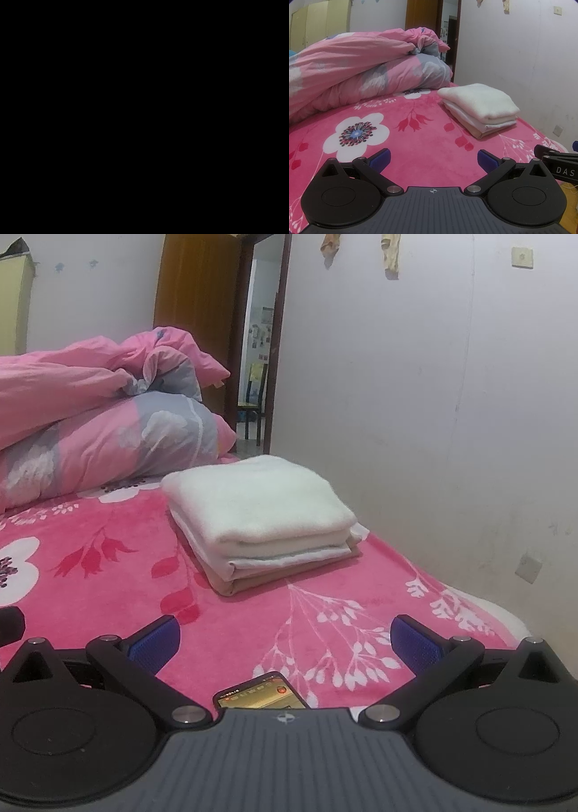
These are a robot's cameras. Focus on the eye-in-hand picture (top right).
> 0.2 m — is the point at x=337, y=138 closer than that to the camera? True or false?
False
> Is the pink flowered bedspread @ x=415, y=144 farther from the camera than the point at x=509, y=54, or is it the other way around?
That's the point at x=509, y=54.
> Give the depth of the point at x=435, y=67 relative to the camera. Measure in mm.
Maybe 730 mm.
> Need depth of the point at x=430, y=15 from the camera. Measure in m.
About 1.946 m.
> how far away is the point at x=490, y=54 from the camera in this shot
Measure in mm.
1313 mm from the camera.
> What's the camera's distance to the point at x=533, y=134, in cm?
Estimated at 44.2 cm.
